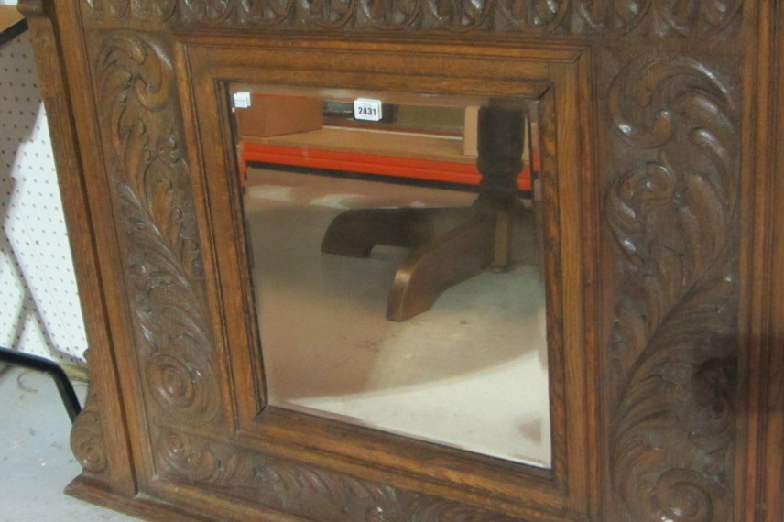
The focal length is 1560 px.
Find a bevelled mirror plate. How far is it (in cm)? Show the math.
Position in the image: (397, 260)
Endpoints: (314, 89), (502, 458)
Size in pixels = sqrt((502 - 314)^2 + (458 - 89)^2) = 414 px
Actual size: about 55.6 cm
Depth = focal length * actual size / size in pixels = 1560 * 55.6 / 414 = 209.5 cm
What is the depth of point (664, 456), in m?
1.95
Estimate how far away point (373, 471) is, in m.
2.17
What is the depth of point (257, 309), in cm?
222.0
